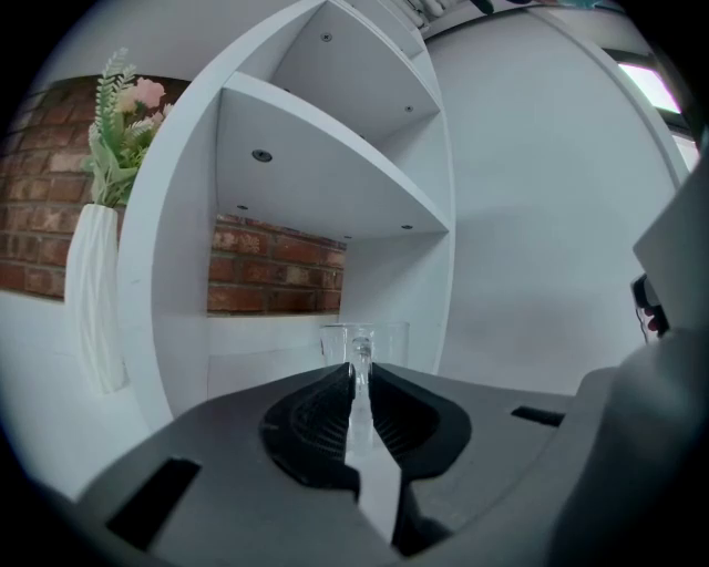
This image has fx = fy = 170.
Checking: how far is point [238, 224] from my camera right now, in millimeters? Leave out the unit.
294
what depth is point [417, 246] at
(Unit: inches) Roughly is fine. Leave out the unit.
10
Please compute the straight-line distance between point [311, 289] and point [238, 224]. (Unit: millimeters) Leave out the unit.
229
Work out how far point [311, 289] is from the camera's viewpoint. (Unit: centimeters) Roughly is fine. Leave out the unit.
42
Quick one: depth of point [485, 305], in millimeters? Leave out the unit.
430
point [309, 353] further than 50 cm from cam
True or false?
false
